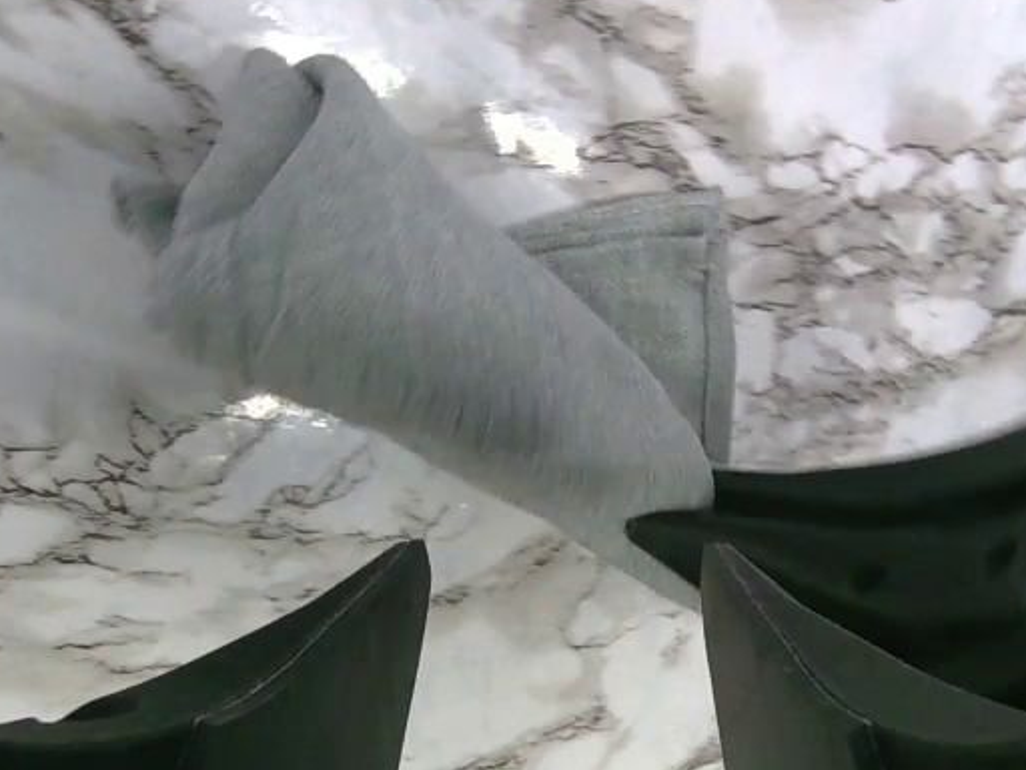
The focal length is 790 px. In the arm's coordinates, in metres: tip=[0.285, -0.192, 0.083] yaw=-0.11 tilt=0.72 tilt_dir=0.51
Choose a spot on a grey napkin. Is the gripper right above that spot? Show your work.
Grey napkin: at (331, 273)
Spot straight below the gripper: (449, 466)
Error right in the image ≈ -0.019 m
Error up in the image ≈ 0.048 m
Image right, in the arm's axes = (cos(yaw), sin(yaw)) = (cos(-0.11), sin(-0.11)) = (0.994, -0.110)
Image up, in the arm's axes = (-sin(yaw), cos(yaw)) = (0.110, 0.994)
Move = error right × image right + error up × image up = -0.019 × (0.994, -0.110) + 0.048 × (0.110, 0.994) = (-0.014, 0.050) m
New position = tip + move = (0.285, -0.192) + (-0.014, 0.050) = (0.271, -0.142) m
Distance to move = √((-0.014)² + 0.050²) = 0.052 m
Lined up (within 0.02 m)? 0.052 ≥ 0.02, so no
